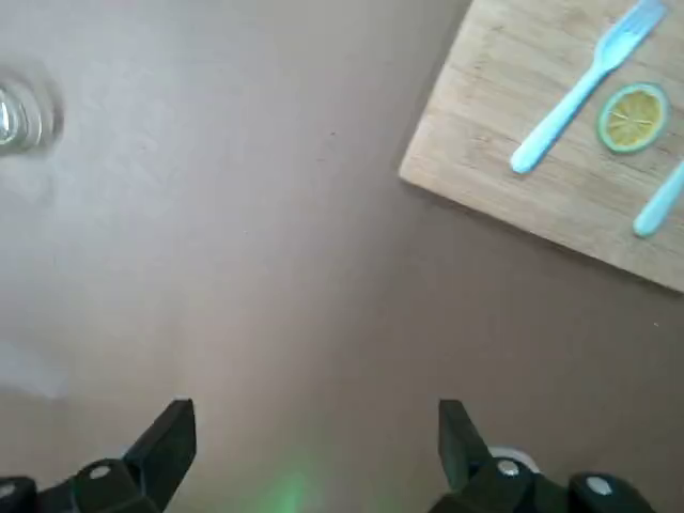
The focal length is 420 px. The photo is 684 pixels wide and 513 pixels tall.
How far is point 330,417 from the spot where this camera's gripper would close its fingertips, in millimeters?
419

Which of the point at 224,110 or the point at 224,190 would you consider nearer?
the point at 224,110

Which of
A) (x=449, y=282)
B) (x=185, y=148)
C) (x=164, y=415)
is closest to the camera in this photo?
(x=164, y=415)

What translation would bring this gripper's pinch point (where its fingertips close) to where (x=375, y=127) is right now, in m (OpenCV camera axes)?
(0.040, -0.182, 0.248)

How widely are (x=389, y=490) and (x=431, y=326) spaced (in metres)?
0.274

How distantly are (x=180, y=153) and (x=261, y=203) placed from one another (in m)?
0.098

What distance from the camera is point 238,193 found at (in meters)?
0.441

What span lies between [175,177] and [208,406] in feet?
1.011

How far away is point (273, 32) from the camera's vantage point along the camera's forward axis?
0.381m

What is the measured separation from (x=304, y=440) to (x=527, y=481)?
1.709 ft

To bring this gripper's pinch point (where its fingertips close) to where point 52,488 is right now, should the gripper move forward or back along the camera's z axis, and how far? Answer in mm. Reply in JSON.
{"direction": "back", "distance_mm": 56}

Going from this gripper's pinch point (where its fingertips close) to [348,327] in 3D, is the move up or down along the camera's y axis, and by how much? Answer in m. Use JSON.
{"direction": "down", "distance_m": 0.027}

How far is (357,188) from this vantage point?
0.428 m

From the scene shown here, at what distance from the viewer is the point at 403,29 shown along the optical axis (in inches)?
14.59

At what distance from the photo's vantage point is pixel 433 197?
425 millimetres

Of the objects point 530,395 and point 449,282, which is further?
point 530,395

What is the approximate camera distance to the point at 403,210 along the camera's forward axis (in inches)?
17.02

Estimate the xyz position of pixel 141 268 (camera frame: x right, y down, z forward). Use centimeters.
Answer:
(-23.8, 1.2, 48.6)

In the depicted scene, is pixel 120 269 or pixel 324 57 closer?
pixel 324 57

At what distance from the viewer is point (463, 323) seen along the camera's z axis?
0.475 m

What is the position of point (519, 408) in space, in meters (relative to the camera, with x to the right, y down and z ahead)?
(0.220, 0.188, 0.513)

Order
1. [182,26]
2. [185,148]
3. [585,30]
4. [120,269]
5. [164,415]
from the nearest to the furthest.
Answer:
[164,415] < [585,30] < [182,26] < [185,148] < [120,269]

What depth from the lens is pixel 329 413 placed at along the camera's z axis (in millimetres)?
542

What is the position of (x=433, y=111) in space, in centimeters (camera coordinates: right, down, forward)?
(8.4, -13.7, 38.6)

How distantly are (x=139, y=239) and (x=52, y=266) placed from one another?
0.404 feet

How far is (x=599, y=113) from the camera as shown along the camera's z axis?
0.371 m

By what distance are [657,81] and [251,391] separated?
544mm
